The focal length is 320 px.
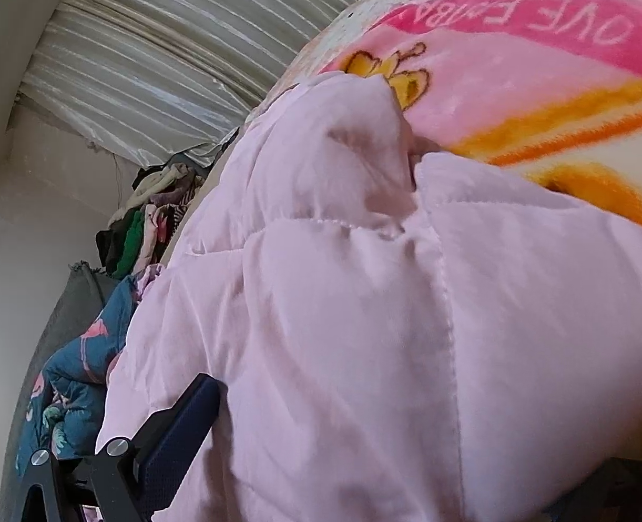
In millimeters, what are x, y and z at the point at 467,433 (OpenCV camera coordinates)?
(34, 40, 62)

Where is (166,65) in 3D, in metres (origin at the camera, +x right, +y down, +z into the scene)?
(-1.223, -1.526, 1.955)

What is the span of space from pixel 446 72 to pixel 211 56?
2472mm

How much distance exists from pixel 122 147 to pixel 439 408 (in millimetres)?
2930

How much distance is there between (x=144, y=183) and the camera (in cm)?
220.7

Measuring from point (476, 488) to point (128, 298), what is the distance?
1073 millimetres

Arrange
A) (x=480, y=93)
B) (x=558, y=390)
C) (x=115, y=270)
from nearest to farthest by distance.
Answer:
(x=558, y=390)
(x=480, y=93)
(x=115, y=270)

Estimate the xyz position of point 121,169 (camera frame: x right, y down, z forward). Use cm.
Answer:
(-176.5, -83.0, 236.7)

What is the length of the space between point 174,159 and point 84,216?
1.078 meters

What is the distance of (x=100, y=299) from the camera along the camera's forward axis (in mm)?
1740

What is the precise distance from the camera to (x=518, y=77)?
0.490 ft

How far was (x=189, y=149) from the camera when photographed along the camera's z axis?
8.014 ft

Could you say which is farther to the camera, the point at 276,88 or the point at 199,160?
the point at 199,160

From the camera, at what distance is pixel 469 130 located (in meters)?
0.168

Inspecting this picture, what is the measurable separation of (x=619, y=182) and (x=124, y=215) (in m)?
2.504

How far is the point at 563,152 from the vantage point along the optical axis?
0.107m

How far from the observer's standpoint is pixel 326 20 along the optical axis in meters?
2.032

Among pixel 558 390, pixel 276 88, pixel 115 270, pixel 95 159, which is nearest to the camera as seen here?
pixel 558 390

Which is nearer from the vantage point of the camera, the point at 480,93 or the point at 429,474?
the point at 429,474

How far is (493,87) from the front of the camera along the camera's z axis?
0.539 ft

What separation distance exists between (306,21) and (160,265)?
7.089 ft

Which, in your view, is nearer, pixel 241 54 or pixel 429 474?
pixel 429 474

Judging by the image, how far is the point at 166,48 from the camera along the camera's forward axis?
1866 mm
